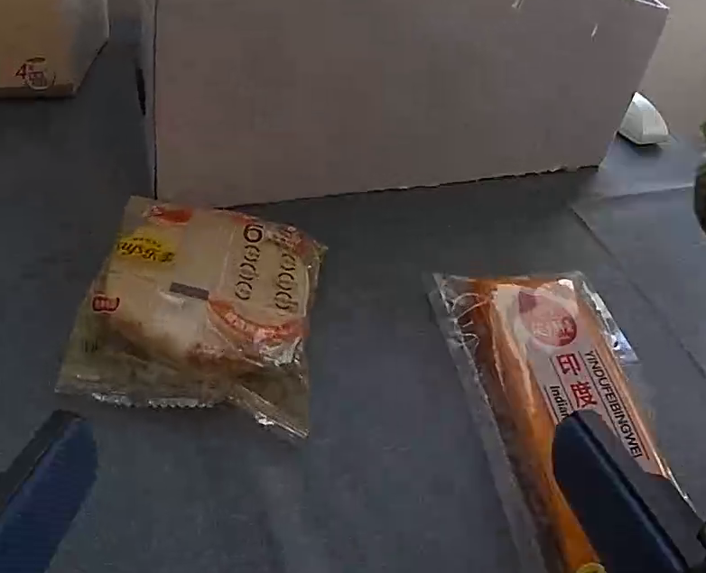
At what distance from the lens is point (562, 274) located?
0.255m

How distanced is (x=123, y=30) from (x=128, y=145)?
0.531 ft

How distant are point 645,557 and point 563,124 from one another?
0.268m

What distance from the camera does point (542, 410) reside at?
0.608ft

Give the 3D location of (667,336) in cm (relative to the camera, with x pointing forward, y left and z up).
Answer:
(24.3, -15.6, -2.6)

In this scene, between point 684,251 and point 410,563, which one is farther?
point 684,251

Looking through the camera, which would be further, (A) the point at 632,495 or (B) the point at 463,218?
(B) the point at 463,218

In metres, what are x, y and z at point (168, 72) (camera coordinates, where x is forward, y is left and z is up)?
(0.185, 0.068, 0.078)

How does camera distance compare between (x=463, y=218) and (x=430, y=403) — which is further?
(x=463, y=218)

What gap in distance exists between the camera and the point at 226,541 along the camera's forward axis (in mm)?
147

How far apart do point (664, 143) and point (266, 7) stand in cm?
37.0

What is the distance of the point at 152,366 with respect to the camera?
0.172 metres

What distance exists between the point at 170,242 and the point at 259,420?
0.073 meters

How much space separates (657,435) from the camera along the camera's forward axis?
201 mm

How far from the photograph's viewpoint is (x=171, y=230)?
0.200 m

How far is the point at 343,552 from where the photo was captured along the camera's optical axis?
0.152 m

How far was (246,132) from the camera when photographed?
0.220m
